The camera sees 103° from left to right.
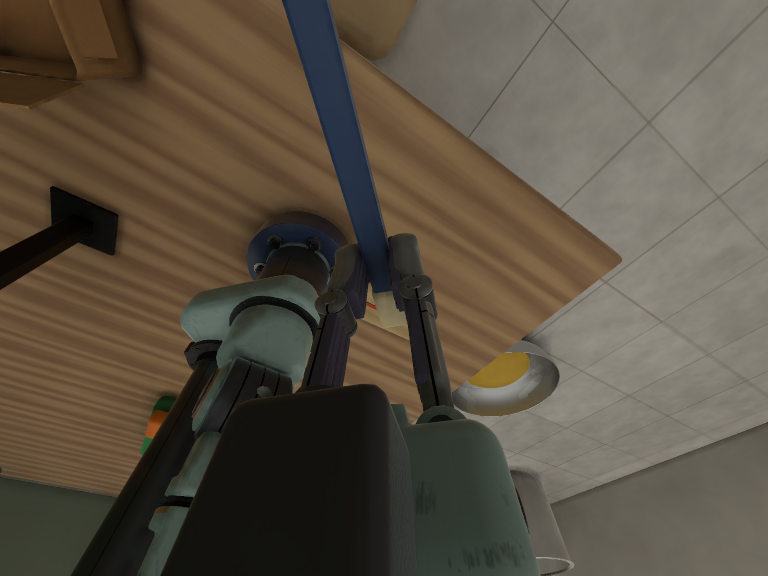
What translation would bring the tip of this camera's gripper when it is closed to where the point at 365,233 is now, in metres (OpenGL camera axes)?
(-0.005, 0.016, 0.006)

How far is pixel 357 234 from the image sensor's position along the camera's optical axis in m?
0.12

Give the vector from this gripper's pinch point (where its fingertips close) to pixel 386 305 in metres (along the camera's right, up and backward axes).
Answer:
(0.004, -0.015, -0.016)

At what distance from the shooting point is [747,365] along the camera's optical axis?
186.4cm

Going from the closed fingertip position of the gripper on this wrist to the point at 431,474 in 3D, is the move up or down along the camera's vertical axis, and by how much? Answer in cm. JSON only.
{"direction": "down", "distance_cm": 3.6}

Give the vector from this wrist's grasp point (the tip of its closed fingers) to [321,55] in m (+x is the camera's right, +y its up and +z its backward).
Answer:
(-0.016, 0.062, 0.041)

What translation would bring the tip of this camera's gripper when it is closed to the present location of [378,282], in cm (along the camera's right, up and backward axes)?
(0.0, -0.4, -0.9)

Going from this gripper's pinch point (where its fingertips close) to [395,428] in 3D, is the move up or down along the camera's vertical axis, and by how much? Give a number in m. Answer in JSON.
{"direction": "down", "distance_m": 0.026}

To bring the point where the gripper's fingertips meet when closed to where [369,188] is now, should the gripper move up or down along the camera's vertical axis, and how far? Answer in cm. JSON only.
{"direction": "up", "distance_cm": 3.1}

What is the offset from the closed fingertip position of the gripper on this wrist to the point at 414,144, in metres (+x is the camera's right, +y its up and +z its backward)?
(0.046, 0.197, -0.299)

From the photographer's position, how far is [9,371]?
736 mm

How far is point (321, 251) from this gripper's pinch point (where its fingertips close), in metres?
0.37

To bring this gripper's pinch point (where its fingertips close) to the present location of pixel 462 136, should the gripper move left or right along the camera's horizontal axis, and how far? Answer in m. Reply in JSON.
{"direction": "right", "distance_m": 0.113}

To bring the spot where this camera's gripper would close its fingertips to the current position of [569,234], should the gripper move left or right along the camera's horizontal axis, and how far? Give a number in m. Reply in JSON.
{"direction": "right", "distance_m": 0.319}

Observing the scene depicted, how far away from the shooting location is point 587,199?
1.22 meters

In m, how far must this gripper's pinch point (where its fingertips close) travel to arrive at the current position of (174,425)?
0.34

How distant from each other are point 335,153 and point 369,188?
1.7 cm

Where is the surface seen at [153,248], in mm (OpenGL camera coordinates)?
(-403, 69, -530)

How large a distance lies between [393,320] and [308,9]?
118 millimetres
